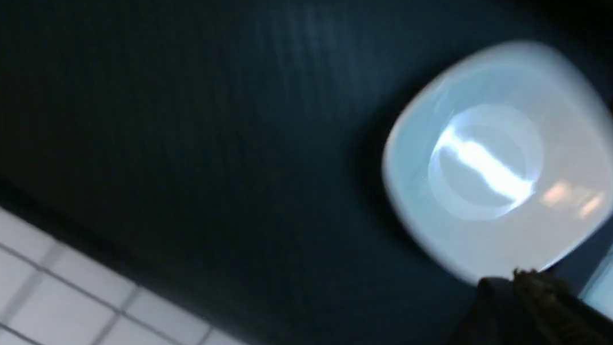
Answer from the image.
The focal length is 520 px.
In camera coordinates, the point at (207, 8) has a depth of 288 mm.
Measured from the camera, the point at (490, 107) is 312 mm away.
As the crow flies, the point at (295, 102) to the point at (300, 57) is 25 mm.
Measured from the camera, the farther of the point at (507, 331) and the point at (523, 98) is the point at (523, 98).
The point at (295, 102) sits 295 mm from the camera.
In the real scene, the point at (507, 331) and the point at (523, 98) are separated by 260 mm, point to point.
